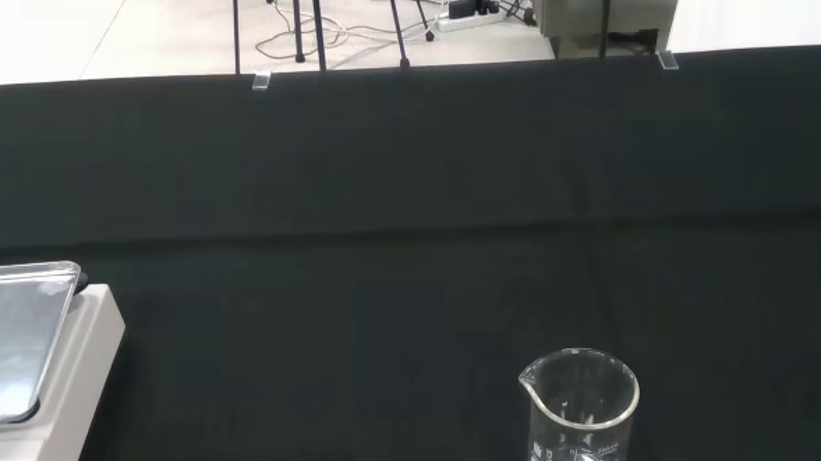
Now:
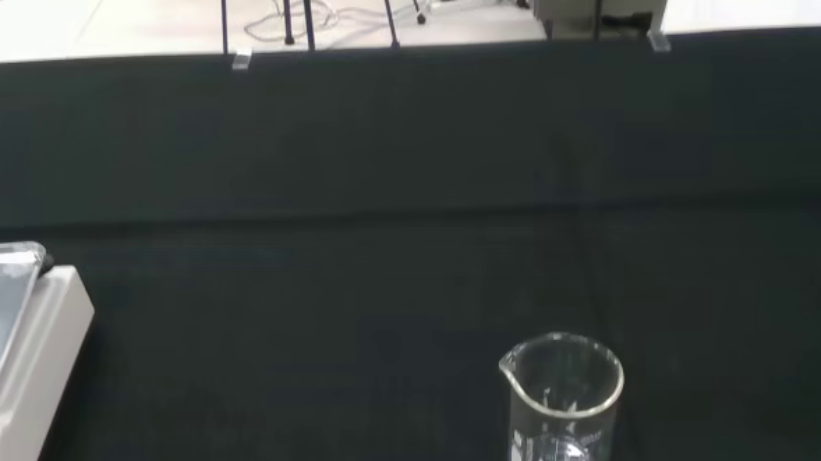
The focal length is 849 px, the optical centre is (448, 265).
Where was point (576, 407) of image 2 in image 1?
[593, 419]
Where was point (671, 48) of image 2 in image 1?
[679, 67]
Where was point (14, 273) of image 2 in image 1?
[51, 291]
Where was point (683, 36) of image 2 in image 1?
[692, 55]
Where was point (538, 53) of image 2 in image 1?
[548, 73]
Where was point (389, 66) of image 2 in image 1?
[405, 87]
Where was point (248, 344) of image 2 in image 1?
[274, 359]
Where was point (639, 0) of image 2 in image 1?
[645, 17]
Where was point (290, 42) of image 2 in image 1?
[301, 60]
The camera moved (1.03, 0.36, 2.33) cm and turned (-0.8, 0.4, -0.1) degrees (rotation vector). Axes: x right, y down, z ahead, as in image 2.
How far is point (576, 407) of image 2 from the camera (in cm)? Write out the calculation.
Same point in image 1: (593, 419)
Lens distortion: small
With the camera's turn undone = (593, 419) rotated by (0.8, -0.4, 0.1) degrees = (586, 407)
Disparity in x = 586 - 576 = 10 px
Pixels from centre = 586 - 448 = 138 px
Depth = (focal length · move right - pixels from centre · move ahead) / disparity = (849 · 1.03 - 138 · 2.33) / 10 = (874.47 - 321.54) / 10 = 552.93 / 10 = 55.3 cm
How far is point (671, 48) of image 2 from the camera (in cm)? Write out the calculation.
Same point in image 1: (679, 67)
Lens distortion: small
With the camera's turn undone = (679, 67) rotated by (0.8, -0.4, 0.1) degrees = (674, 55)
Disparity in y = 55 - 48 = 7 px, too small to triangulate
Estimated depth ≈ 102.0 cm
